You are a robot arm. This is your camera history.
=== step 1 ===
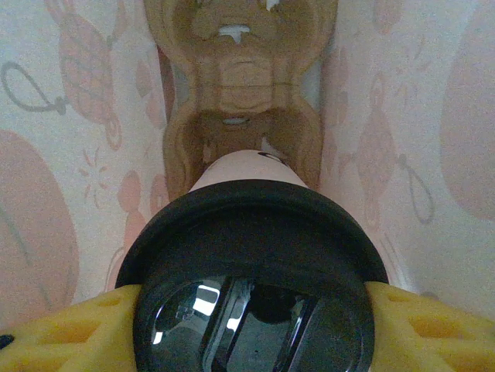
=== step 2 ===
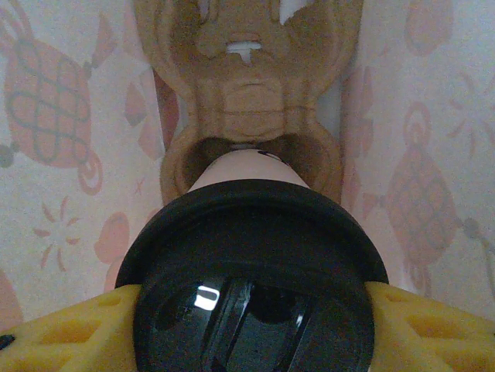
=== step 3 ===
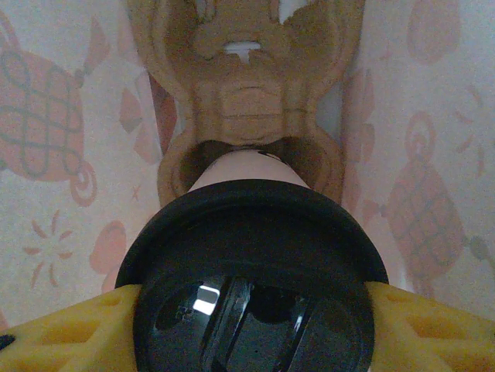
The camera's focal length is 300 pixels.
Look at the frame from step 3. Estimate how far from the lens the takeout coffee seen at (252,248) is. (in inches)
roughly 2.8 inches
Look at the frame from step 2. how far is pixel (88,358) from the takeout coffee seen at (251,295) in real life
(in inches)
roughly 1.4 inches
